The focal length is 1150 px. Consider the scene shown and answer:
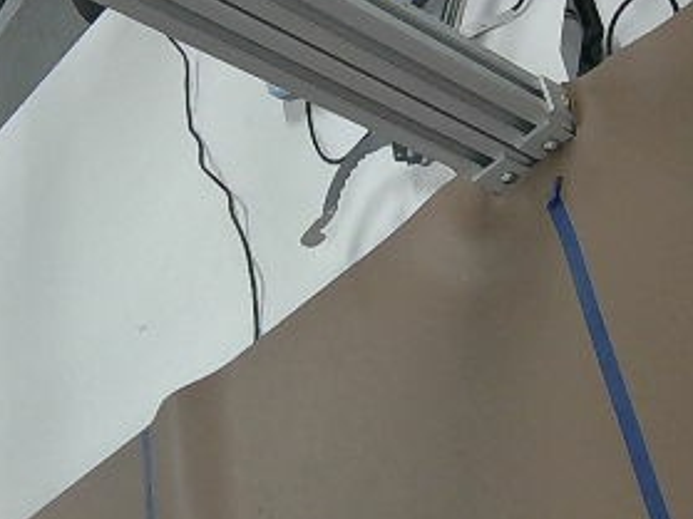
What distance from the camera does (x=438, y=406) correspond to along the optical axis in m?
0.646

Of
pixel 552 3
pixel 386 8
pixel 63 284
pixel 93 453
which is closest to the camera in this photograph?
pixel 386 8

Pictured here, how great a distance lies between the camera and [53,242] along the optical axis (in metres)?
1.353

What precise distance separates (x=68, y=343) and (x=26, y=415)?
0.097m

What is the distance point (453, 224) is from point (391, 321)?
0.071m

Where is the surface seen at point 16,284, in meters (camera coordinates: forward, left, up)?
(1.396, 0.390, -0.028)

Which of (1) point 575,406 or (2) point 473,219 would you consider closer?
(1) point 575,406

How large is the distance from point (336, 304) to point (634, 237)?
0.231 metres

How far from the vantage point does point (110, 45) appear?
4.576 feet

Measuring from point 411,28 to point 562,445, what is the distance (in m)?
0.219

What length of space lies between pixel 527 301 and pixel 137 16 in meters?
0.255

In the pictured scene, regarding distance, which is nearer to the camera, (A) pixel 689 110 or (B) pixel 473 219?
(A) pixel 689 110

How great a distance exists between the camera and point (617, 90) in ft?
1.980

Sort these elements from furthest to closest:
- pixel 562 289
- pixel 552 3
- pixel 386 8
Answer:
1. pixel 552 3
2. pixel 562 289
3. pixel 386 8

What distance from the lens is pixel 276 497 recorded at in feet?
2.409

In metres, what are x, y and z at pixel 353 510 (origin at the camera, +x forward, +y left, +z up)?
(0.677, -0.005, -0.145)

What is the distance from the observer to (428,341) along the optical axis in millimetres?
667

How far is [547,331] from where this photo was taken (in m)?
0.599

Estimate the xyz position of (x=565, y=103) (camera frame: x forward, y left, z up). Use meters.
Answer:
(0.608, -0.118, 0.084)

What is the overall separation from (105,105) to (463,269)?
31.58 inches

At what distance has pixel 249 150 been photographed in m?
1.081

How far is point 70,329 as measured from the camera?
1254 millimetres

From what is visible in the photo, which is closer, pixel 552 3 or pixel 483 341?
pixel 483 341
